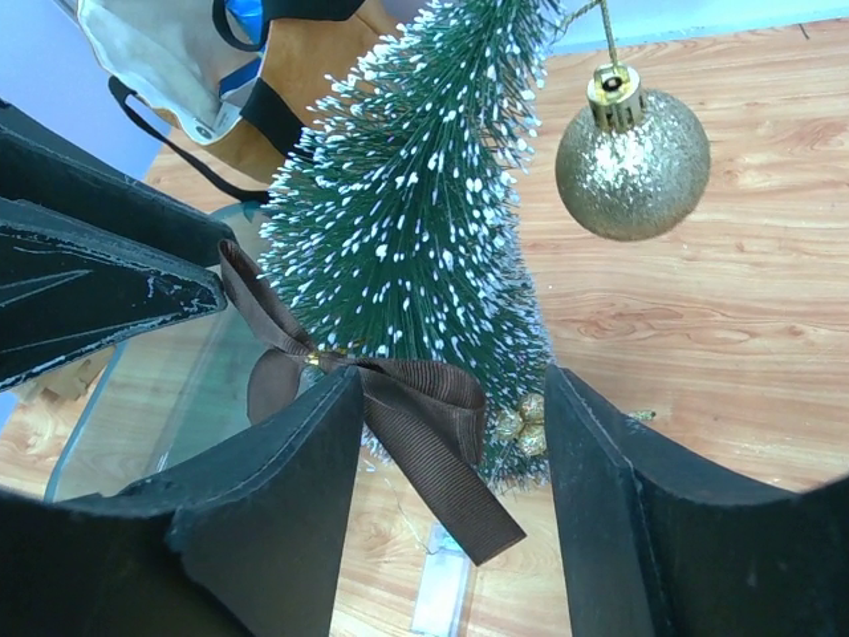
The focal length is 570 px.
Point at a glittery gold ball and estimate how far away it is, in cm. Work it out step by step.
Pixel: (632, 175)
Endpoints: (559, 191), (708, 145)
Apparent size = √((708 - 559)² + (191 - 145)²) = 156 px
True size ≈ 3.6 cm
Depth = focal length · true size / apparent size = 570 · 3.6 / 156 = 13.2 cm
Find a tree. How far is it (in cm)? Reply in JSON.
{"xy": [393, 262], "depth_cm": 13.6}
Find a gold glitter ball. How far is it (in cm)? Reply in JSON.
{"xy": [525, 443], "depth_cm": 25.1}
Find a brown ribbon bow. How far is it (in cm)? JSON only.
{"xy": [423, 398], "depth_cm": 14.4}
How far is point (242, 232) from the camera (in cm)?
60.4
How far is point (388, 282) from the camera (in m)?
0.139
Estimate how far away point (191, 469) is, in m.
0.085
